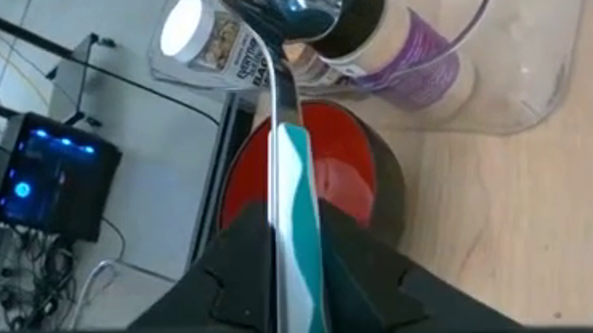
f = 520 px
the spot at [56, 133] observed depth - 2.2 meters.
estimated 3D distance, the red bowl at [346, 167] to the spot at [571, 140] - 0.1 meters.
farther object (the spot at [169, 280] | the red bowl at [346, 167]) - The spot at [169, 280].
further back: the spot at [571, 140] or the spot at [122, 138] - The spot at [122, 138].
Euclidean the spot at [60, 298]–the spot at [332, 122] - 2.4 meters.
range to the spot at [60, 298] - 2.4 meters.
